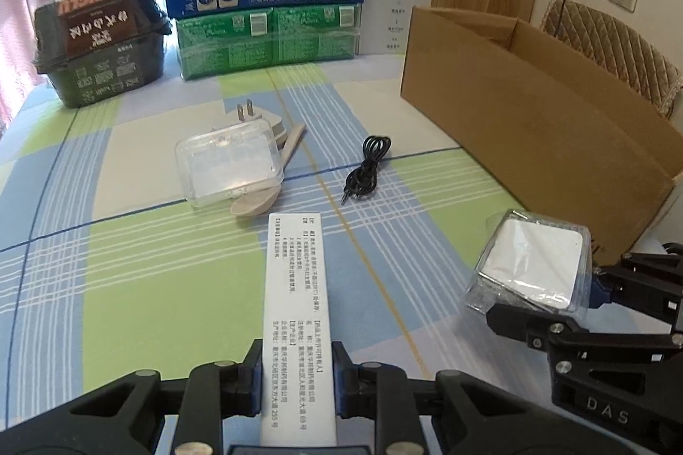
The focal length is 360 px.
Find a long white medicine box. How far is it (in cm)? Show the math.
Location: (296, 310)
Edges: (263, 329), (330, 330)
Span in the image = √((330 − 263)² + (330 − 329)²) = 67 px
Actual span ≈ 2.4 cm
Distance from the camera = focal length × actual span / span in the image = 360 × 2.4 / 67 = 12.9 cm
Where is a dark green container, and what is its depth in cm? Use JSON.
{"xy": [101, 64], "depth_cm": 37.7}
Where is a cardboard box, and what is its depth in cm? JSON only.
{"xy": [544, 112], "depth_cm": 23.4}
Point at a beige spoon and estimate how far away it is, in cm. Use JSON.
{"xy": [254, 204], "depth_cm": 28.9}
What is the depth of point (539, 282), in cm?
15.8
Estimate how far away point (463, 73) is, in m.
0.305
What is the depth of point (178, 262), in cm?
26.1
